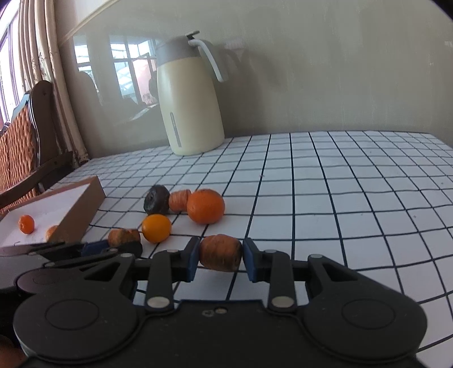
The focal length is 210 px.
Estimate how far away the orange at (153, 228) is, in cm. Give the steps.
True size ≈ 3.2 cm
Opposite edges: (141, 228), (171, 228)
Size in pixels = 171 - 141 = 30 px
Depth = focal length × true size / size in pixels = 210 × 3.2 / 30 = 22.4 cm
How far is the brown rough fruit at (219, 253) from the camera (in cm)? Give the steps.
True size ≈ 2.3 cm
Opposite edges: (217, 270), (223, 234)
Size in pixels = √((223 - 217)² + (270 - 234)²) = 36 px
Depth = focal length × true size / size in pixels = 210 × 2.3 / 36 = 13.4 cm
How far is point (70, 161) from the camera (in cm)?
68.3
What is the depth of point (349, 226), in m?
0.186
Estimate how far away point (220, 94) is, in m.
0.509
